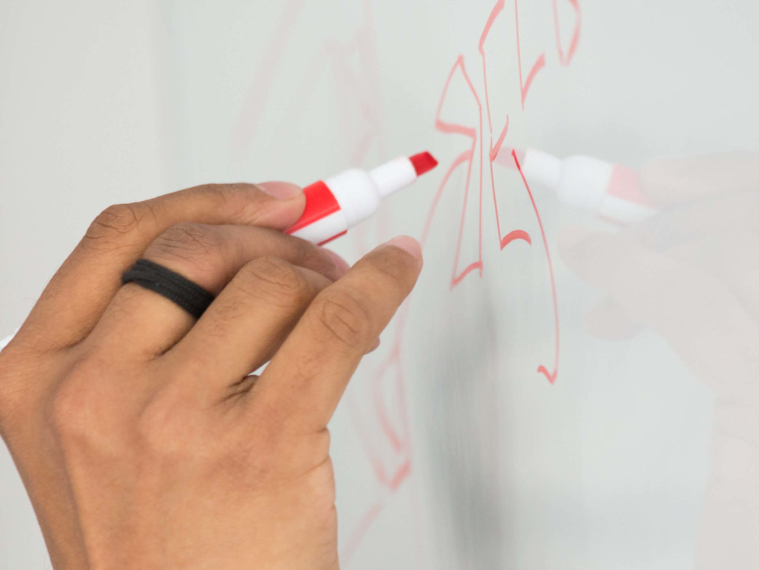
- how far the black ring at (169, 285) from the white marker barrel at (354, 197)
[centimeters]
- 5.2 centimeters.
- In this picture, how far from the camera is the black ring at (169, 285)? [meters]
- 0.266 meters.
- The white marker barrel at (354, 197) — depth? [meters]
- 0.281 meters.
